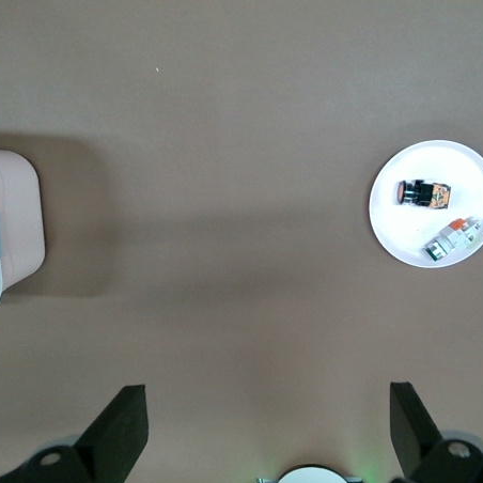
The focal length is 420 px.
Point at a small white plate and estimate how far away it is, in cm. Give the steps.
Pixel: (403, 228)
Edges: (434, 140), (434, 267)
Size in pixels = 267 − 140 = 127 px
Actual size ≈ 18.4 cm
Distance from the camera = focal length × actual size ÷ size in pixels = 420 × 18.4 ÷ 127 = 60.9 cm
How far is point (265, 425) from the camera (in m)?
0.710
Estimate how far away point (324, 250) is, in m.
0.637
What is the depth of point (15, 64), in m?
0.607
